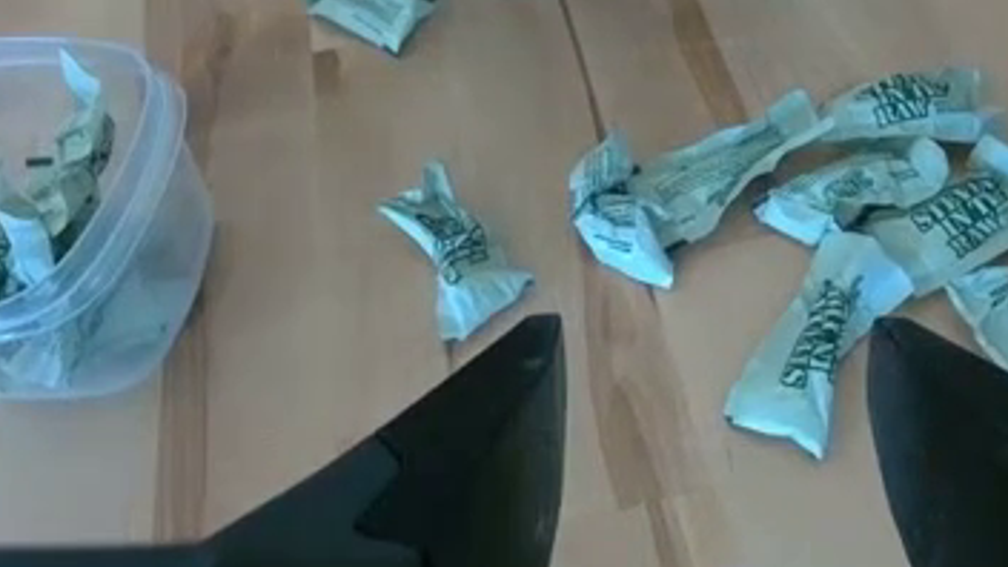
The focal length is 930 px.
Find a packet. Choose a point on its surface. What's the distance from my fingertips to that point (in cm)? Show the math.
Where the fingertips would meet: at (722, 358), depth ~ 11.0 cm
Packet: at (860, 287), depth ~ 23.7 cm
Ahead = object depth - fingertip depth = 23.7 - 11.0 = 12.7 cm
Right of the fingertips ~ 4.7 cm
Down from the fingertips ~ 0.4 cm
Distance = sqrt(ahead**2 + right**2 + down**2) = sqrt(12.7**2 + 4.7**2 + 0.4**2) = 13.5 cm
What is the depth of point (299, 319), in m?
0.25
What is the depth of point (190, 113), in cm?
29.7
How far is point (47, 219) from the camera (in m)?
0.21
